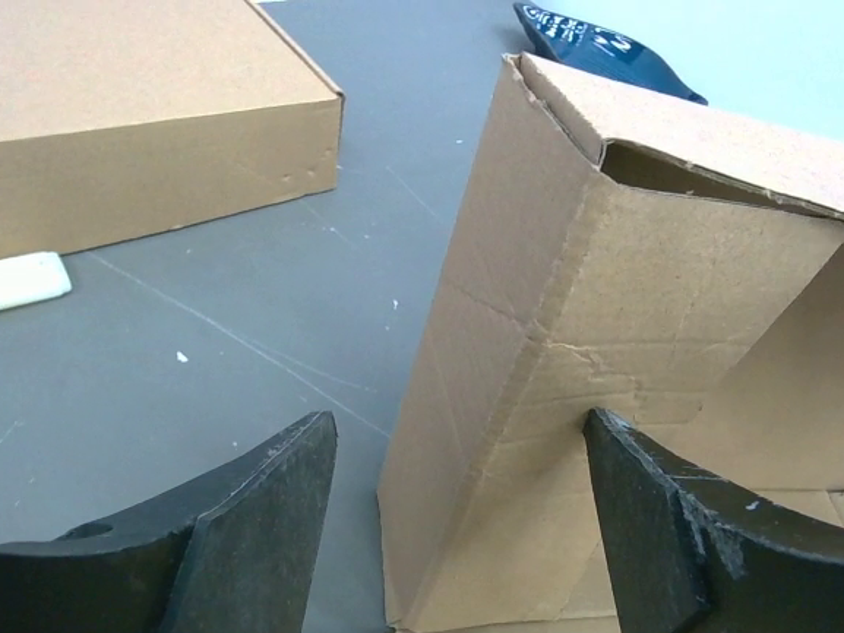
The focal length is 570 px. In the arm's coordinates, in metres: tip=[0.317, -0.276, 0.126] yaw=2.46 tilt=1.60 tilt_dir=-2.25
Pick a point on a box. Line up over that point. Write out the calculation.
Box: at (136, 117)
Where the gripper would land: (458, 425)
Offset right in the image ≈ -0.145 m
Offset up in the image ≈ 0.169 m
Image right, in the arm's axes = (cos(yaw), sin(yaw)) = (cos(2.46), sin(2.46)) = (-0.777, 0.630)
Image up, in the arm's axes = (-sin(yaw), cos(yaw)) = (-0.630, -0.777)
Move = offset right × image right + offset up × image up = -0.145 × (-0.777, 0.630) + 0.169 × (-0.630, -0.777) = (0.006, -0.223) m
Goal = tip + move = (0.317, -0.276) + (0.006, -0.223) = (0.323, -0.499) m
Length of the move = √(0.006² + (-0.223)²) = 0.223 m
Lined up to begin with (within 0.02 m)? 0.223 ≥ 0.02, so no
